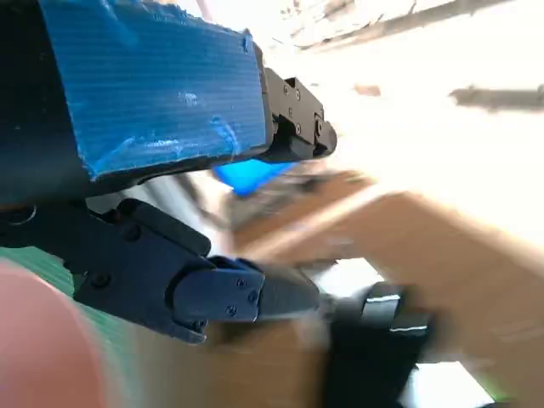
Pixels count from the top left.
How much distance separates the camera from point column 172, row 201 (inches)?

40.5 in.

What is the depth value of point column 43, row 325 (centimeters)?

27.7 cm.

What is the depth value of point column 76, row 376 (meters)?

0.277 m.

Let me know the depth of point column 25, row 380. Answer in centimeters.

26.7 cm.

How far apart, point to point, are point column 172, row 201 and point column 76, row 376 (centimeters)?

78.0 cm.

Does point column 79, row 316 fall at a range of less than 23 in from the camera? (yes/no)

Yes.

